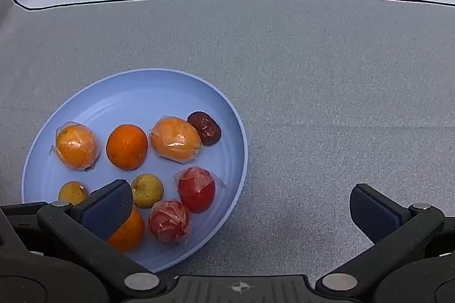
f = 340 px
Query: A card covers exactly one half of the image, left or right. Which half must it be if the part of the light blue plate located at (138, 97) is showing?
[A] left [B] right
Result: B
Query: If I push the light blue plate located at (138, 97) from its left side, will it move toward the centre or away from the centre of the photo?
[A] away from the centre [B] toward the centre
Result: B
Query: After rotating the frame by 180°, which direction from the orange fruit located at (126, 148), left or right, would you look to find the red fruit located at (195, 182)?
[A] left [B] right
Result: A
